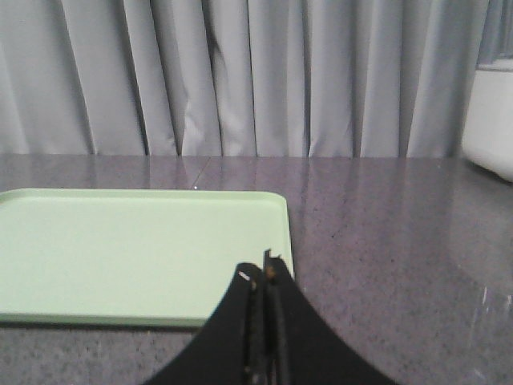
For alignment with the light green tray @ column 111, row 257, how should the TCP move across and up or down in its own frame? 14.0 centimetres left and 12.7 centimetres down.
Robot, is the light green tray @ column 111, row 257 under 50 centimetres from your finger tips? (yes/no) Yes.
